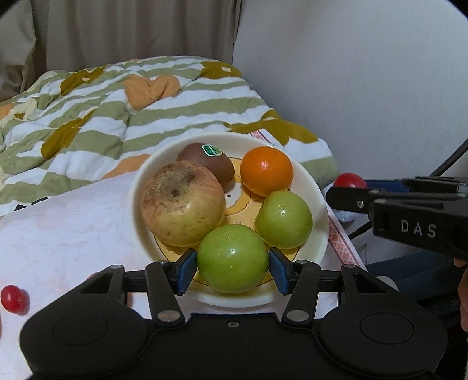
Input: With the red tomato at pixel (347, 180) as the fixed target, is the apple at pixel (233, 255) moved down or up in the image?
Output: Up.
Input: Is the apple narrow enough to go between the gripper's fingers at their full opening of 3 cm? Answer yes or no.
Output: No.
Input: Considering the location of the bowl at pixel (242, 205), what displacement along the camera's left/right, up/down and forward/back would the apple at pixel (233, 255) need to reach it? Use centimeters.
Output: 1 cm to the right, 3 cm up, 11 cm forward.
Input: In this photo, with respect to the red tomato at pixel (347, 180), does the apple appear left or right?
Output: Left.
